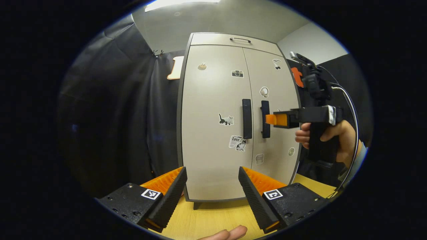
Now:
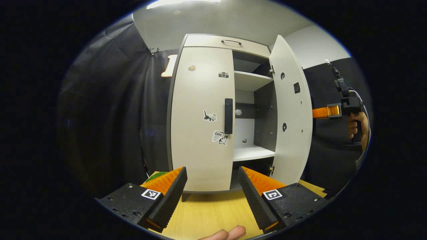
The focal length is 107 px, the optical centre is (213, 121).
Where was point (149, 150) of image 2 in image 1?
[158, 156]
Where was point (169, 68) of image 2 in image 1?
[175, 70]
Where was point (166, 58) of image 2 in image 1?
[171, 60]
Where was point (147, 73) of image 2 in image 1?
[152, 76]
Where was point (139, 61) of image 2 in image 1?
[143, 63]
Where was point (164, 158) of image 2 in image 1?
[174, 164]
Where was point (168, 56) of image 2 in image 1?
[174, 58]
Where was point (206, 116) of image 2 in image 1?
[221, 120]
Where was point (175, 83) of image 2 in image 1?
[184, 83]
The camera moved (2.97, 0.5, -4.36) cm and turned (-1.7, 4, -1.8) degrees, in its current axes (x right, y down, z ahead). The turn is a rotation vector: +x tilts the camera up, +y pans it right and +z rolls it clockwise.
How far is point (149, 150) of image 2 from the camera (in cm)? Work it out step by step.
In image 1: (158, 156)
Lens distortion: too large to triangulate
Depth by eye ≈ 74.8 cm
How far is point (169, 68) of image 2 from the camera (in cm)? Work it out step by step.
In image 1: (175, 70)
Lens distortion: too large to triangulate
Depth by eye ≈ 74.7 cm
